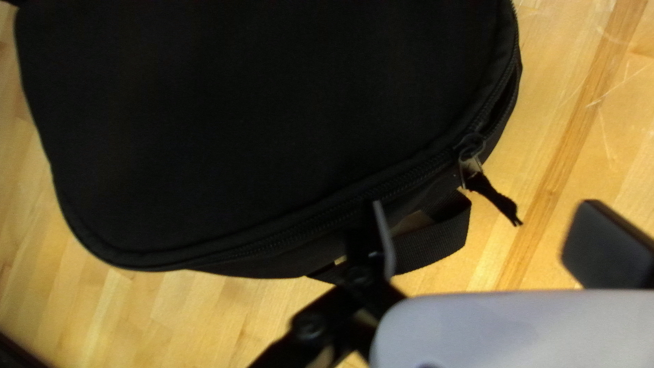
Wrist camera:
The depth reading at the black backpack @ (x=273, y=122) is 6.1 inches.
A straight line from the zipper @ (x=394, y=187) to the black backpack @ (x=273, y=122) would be 2.3 inches long.
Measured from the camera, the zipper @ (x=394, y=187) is 5.6 inches away.
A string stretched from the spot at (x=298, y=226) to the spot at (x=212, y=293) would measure 7.4 inches.
